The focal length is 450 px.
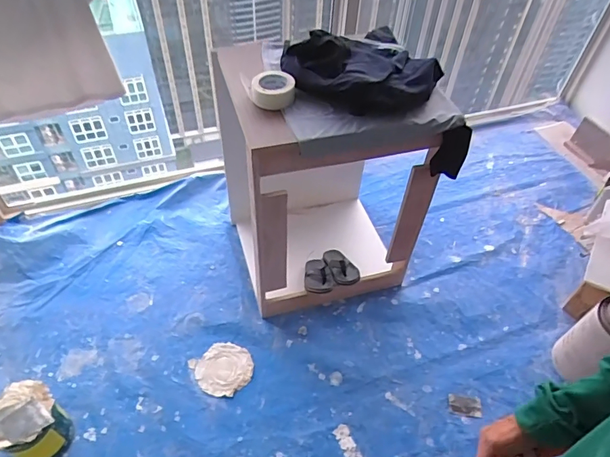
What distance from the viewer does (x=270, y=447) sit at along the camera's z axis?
52.55 inches

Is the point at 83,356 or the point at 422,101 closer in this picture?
the point at 422,101

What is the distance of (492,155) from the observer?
92.38 inches

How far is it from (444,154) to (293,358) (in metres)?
0.822

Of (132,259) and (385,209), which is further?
(385,209)

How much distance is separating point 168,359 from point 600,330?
1.381 meters

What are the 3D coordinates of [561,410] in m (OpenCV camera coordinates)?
(0.318, 0.225, 0.552)

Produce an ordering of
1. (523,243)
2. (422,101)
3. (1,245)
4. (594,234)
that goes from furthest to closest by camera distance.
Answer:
(523,243) > (1,245) > (594,234) > (422,101)

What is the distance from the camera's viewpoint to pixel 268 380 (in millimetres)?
1462

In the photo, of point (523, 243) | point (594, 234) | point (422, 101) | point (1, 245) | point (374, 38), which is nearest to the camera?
point (422, 101)

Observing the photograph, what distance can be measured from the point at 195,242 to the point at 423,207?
92.5 centimetres

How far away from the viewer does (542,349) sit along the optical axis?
1598 millimetres

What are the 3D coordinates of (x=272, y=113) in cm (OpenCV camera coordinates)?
(-8.4, -29.8, 115.9)

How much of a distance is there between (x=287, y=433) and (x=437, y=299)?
0.743 m

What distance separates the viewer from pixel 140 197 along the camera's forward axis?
6.494 ft

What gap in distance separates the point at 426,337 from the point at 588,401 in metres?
1.085

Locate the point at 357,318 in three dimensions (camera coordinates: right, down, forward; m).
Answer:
(0.193, 0.330, 1.643)

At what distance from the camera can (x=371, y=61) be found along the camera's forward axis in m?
1.198

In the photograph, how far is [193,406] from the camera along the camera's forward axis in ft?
4.608

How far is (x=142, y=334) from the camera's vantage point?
156.4 centimetres

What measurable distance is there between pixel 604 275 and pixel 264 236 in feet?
3.689

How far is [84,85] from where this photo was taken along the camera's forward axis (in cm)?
158.7

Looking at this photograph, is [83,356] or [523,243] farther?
[523,243]
